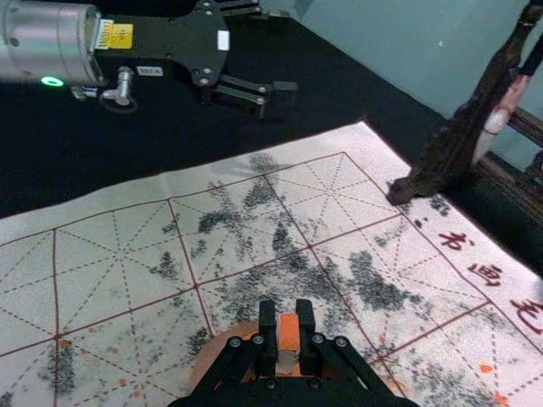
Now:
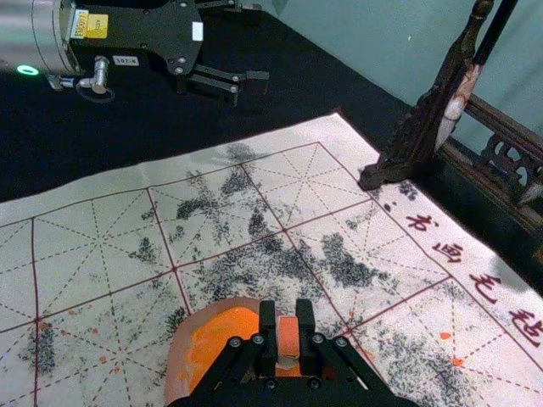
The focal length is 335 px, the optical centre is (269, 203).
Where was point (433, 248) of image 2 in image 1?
[469, 269]
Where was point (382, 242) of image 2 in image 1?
[413, 262]
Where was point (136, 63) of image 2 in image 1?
[160, 73]
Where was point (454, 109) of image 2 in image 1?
[496, 123]
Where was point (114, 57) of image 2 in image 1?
[138, 67]
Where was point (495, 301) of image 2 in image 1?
[540, 331]
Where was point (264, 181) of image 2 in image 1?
[288, 194]
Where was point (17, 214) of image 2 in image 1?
[39, 224]
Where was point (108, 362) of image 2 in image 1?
[128, 385]
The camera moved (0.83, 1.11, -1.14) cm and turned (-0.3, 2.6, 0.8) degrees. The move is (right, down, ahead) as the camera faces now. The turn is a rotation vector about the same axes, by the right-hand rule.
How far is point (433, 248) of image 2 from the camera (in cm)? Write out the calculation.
Match in image 1: (469, 269)
Lens distortion: small
With the camera's turn undone = (469, 269) rotated by (0.3, -2.6, -0.8) degrees = (450, 263)
Shift in x = 450 - 433 = 17 px
Pixels from centre = 450 - 269 = 181 px
Depth = (focal length * move right - pixels from centre * move ahead) / shift = (335 * 0.83 - 181 * (-1.14)) / 17 = (278.05 - (-206.34)) / 17 = 484.39 / 17 = 28.5 cm
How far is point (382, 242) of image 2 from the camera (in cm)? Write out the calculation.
Match in image 1: (413, 262)
Lens distortion: small
With the camera's turn undone = (413, 262) rotated by (0.3, -2.6, -0.8) degrees = (396, 257)
Shift in y = 257 - 242 = 15 px
Pixels from centre = 257 - 203 = 54 px
Depth = (focal length * move down - pixels from centre * move ahead) / shift = (335 * 1.11 - 54 * (-1.14)) / 15 = (371.85 - (-61.56)) / 15 = 433.41 / 15 = 28.9 cm
